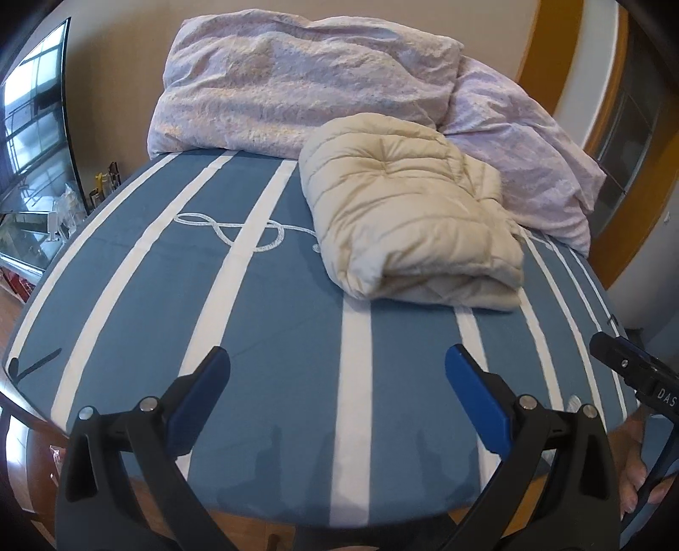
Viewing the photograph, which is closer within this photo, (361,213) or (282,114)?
(361,213)

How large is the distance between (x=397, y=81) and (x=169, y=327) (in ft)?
1.74

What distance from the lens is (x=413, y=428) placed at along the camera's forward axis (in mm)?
182

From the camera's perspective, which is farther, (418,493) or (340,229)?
(340,229)

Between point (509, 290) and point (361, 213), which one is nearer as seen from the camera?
point (361, 213)

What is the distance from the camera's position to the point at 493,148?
43.5 centimetres

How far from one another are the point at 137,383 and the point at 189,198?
0.27 metres

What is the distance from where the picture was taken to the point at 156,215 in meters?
0.29

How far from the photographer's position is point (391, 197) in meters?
0.25

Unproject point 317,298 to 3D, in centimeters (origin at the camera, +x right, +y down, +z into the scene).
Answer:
(-2.0, 2.1, 25.5)

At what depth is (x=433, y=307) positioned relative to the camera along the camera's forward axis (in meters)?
0.28

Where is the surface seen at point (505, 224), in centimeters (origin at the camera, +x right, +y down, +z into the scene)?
(21.4, -6.7, 27.9)

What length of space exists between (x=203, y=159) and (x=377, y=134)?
0.33m

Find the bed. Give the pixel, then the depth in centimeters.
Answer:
(276, 339), 21.6 centimeters

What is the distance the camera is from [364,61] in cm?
36.2

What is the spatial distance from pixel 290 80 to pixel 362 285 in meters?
0.43

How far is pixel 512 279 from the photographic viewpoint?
0.26 metres

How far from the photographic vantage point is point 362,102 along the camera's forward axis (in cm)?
40.8
